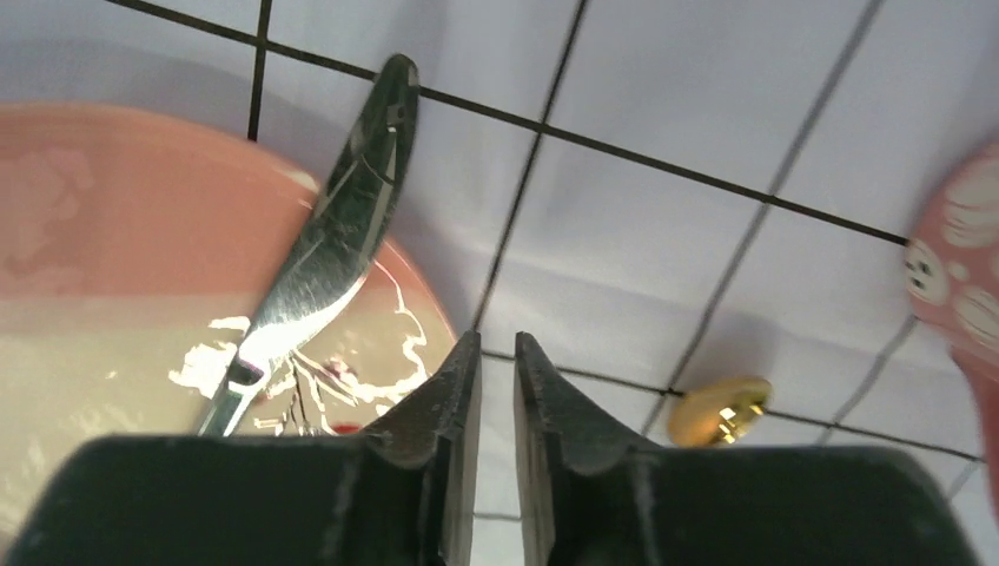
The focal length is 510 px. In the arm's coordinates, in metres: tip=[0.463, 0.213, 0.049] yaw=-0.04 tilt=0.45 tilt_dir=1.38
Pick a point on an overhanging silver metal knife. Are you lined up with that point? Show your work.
Overhanging silver metal knife: pixel (324, 265)
Spot straight below the gripper: (492, 293)
Offset right in the picture ≈ -0.050 m
Offset up in the picture ≈ 0.020 m
Picture right, in the arm's axes = (cos(yaw), sin(yaw)) = (cos(-0.04), sin(-0.04)) = (0.999, -0.040)
Picture up, in the arm's axes = (-sin(yaw), cos(yaw)) = (0.040, 0.999)
Move = offset right × picture right + offset up × picture up = -0.050 × (0.999, -0.040) + 0.020 × (0.040, 0.999) = (-0.049, 0.022) m
Target = tip + move = (0.463, 0.213) + (-0.049, 0.022) = (0.414, 0.235) m
Length of the move = √((-0.049)² + 0.022²) = 0.054 m
Lined up (within 0.02 m)? 0.054 ≥ 0.02, so no
